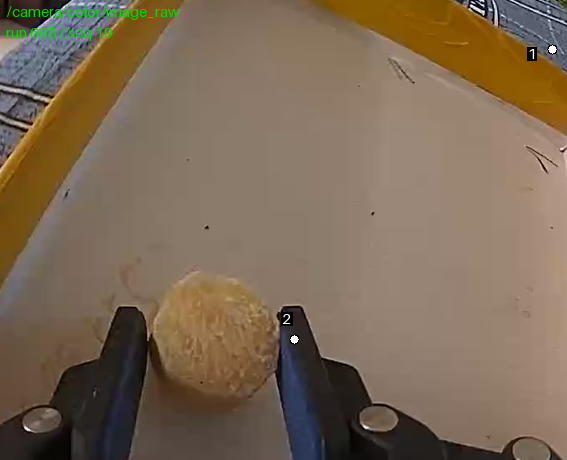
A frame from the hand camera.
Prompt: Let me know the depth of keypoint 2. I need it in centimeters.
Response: 10.1 cm

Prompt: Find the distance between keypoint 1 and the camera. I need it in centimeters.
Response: 32.6 cm

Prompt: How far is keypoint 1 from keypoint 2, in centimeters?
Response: 33.7 cm

